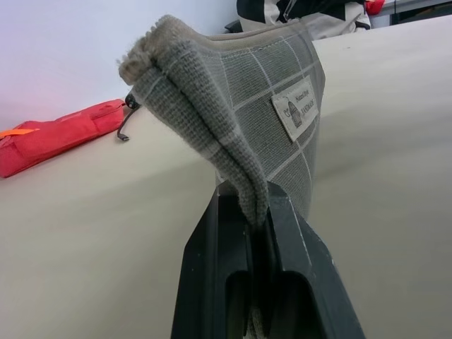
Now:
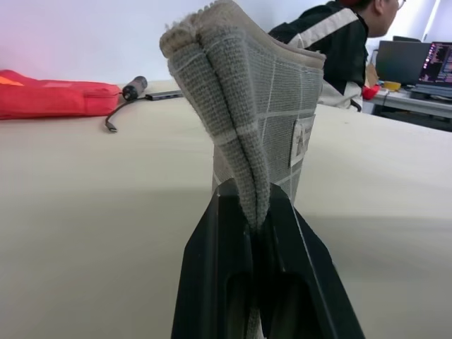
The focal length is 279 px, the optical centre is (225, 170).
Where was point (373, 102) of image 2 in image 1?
[384, 13]
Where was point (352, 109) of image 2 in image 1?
[358, 31]
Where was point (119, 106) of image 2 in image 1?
[127, 115]
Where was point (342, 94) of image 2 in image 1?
[343, 19]
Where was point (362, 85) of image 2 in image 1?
[363, 2]
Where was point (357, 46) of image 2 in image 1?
out of view
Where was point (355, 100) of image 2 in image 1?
[360, 20]
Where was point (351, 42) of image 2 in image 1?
out of view
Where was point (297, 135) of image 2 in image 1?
moved
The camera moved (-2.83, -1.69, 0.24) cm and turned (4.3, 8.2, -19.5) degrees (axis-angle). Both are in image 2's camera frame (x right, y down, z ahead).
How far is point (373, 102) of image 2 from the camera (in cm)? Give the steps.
Match in image 1: (384, 13)
Lens distortion: small
With the camera's turn undone = (384, 13) rotated by (-4.3, -8.2, 19.5) degrees = (366, 98)
Disparity in x = 366 − 373 = -7 px, too small to triangulate
Depth by eye ≈ 116.1 cm
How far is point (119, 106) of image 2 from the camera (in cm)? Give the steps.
Match in image 1: (127, 115)
Lens distortion: small
With the camera's turn undone = (127, 115) rotated by (-4.3, -8.2, 19.5) degrees = (104, 96)
Disparity in x = 104 − 119 = -15 px
Pixels from centre = 104 − 225 = -121 px
Depth = (focal length × move right − pixels from centre × move ahead) ÷ disparity = (279 × (-2.83) − (-121) × 0.24) ÷ (-15) = (-789.57 − (-29.04)) ÷ (-15) = -760.53 ÷ (-15) = 50.7 cm
